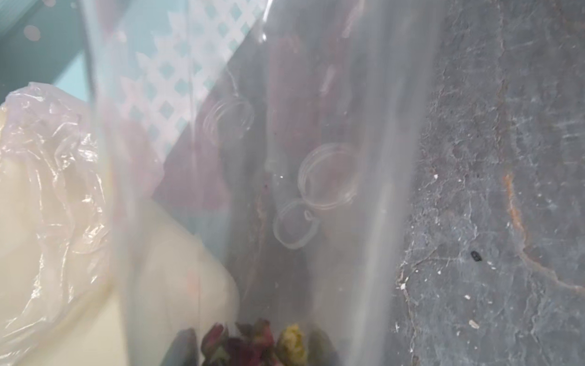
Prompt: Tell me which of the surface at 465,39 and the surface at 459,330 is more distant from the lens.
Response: The surface at 465,39

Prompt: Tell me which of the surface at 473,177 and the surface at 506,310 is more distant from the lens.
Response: The surface at 473,177

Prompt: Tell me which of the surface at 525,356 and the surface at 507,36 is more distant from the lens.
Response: The surface at 507,36

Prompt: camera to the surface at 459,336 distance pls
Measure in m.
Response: 0.258 m

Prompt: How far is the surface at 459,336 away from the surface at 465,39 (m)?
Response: 0.329 m

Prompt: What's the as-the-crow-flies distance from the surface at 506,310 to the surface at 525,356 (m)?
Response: 0.029 m

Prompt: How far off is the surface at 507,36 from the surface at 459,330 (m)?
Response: 0.314 m

